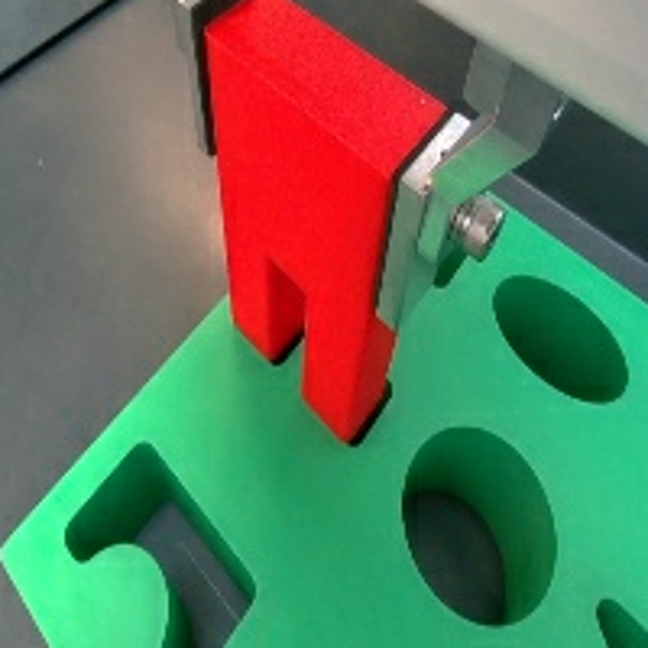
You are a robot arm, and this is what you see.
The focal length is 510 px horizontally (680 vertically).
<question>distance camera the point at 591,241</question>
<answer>30.4 centimeters.</answer>
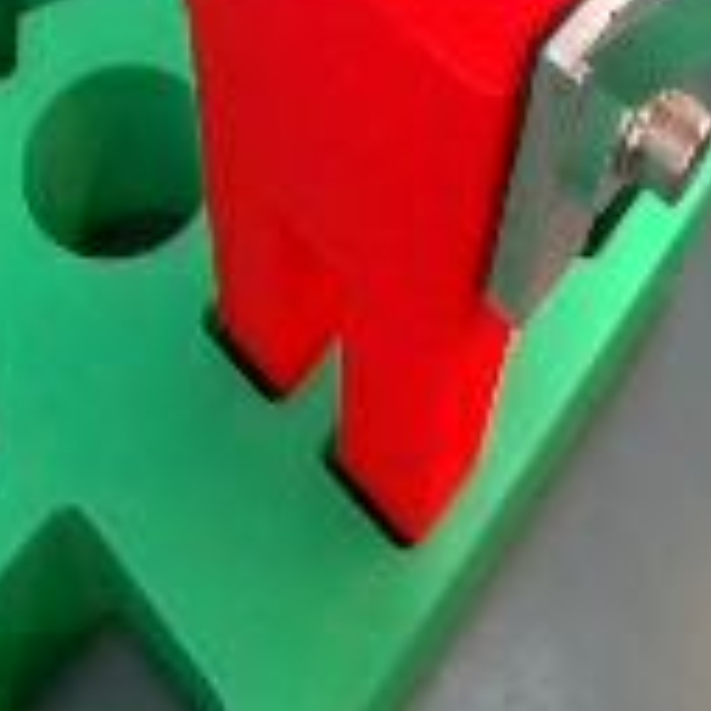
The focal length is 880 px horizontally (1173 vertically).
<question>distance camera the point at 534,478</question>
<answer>22.4 centimeters.</answer>
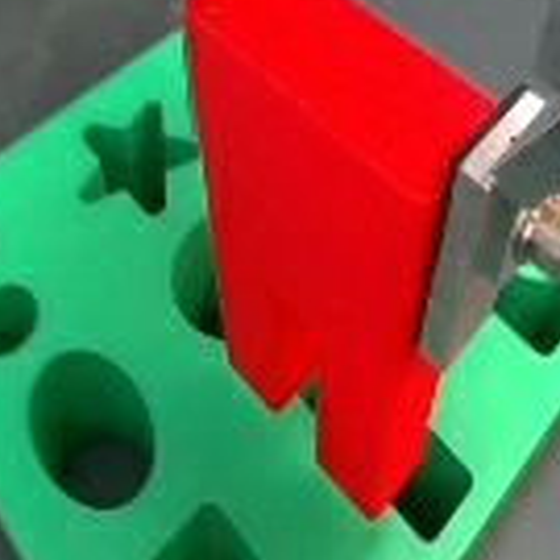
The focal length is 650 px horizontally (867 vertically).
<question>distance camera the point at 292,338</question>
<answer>19.0 centimeters.</answer>
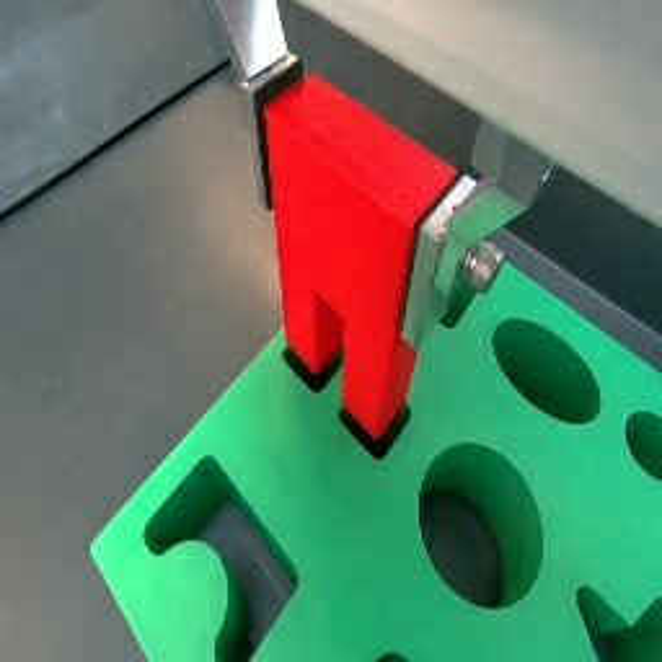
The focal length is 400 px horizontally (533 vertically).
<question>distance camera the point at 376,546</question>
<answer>16.7 centimeters.</answer>
